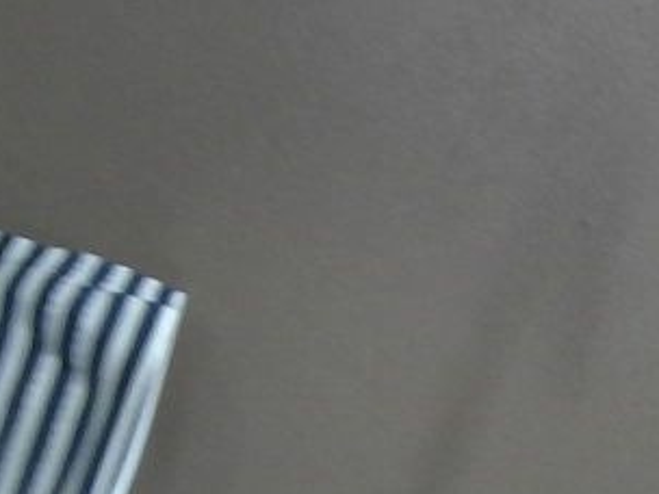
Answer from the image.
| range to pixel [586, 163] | 8.7 inches |
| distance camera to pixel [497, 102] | 8.5 inches |
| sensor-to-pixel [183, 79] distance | 8.0 inches |
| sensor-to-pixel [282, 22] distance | 8.2 inches |
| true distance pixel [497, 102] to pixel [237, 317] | 2.8 inches |
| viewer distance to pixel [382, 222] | 8.3 inches |
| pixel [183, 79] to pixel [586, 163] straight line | 3.5 inches |
